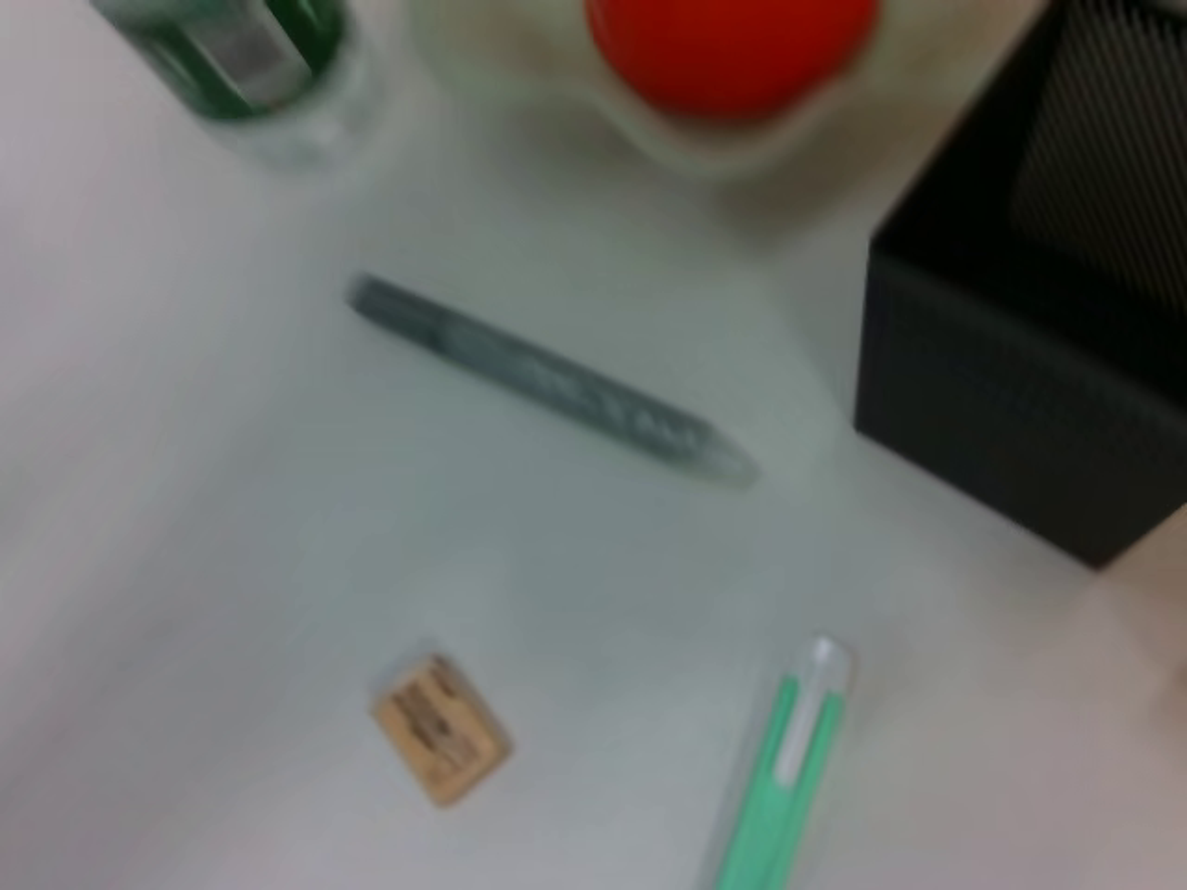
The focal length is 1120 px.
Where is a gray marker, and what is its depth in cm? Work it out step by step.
Location: (548, 381)
Opposite edges: (351, 290), (758, 475)
Span in pixels = sqrt((758 - 351)^2 + (475 - 290)^2) = 447 px
Physical span ≈ 12.8 cm
Depth = focal length * physical span / span in pixels = 1120 * 12.8 / 447 = 32.1 cm
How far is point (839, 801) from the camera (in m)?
0.271
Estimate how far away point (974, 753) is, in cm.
26.9
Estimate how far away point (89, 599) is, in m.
0.318
